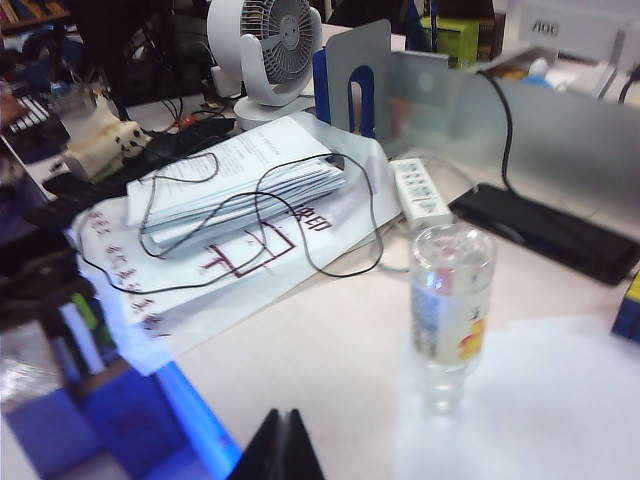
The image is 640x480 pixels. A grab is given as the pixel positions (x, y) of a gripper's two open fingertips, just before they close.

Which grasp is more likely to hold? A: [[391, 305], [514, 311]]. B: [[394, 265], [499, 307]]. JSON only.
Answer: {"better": "B", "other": "slips"}

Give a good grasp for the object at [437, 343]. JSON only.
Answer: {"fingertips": [[395, 271], [506, 282]]}

